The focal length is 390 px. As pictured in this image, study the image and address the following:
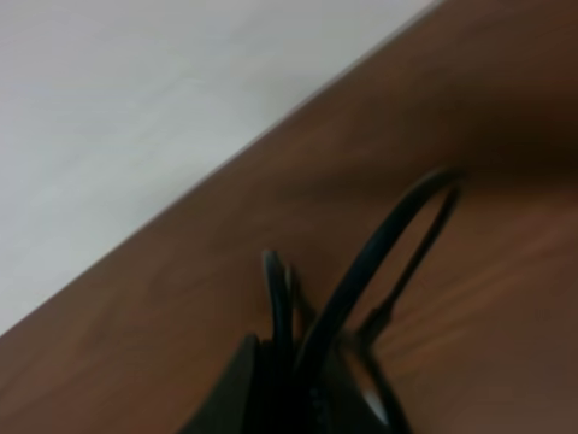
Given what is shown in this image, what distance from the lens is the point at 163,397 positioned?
41.1 cm

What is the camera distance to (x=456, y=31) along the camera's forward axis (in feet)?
1.727

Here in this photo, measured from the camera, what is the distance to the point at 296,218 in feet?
1.529

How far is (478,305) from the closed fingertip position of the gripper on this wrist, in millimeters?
320

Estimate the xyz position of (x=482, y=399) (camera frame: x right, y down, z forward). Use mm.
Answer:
(160, 151, 323)

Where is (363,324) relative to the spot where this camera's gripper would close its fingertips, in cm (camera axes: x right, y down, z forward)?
(7.4, 7.2, 28.8)

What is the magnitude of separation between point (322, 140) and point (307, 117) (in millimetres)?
49

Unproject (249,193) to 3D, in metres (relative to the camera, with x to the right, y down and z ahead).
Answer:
(-0.051, -0.030, 0.507)

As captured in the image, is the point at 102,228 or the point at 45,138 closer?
the point at 45,138

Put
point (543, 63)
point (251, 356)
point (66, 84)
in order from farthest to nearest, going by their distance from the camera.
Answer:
1. point (543, 63)
2. point (66, 84)
3. point (251, 356)

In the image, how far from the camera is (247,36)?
0.445 m

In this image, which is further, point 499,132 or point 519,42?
point 519,42

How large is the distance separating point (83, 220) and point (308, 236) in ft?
0.925

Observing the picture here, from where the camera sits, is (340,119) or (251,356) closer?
(251,356)

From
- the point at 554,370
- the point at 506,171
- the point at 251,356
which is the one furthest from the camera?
the point at 506,171

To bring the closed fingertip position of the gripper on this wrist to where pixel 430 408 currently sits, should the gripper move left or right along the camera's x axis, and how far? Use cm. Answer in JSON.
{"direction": "right", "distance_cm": 12.2}

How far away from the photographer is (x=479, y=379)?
0.330 meters

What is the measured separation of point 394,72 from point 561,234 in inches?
11.38

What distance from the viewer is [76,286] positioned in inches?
20.66

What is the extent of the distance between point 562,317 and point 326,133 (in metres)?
0.324

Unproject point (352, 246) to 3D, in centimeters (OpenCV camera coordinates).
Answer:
(6.8, 3.2, 42.6)

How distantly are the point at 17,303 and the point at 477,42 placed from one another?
2.276 ft

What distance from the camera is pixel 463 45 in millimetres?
513

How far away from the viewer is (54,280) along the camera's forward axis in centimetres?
52.1

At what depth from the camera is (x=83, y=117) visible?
40.4cm

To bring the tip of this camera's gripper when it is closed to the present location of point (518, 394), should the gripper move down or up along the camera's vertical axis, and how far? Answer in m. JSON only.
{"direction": "down", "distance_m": 0.111}

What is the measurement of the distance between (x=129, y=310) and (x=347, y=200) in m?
0.297
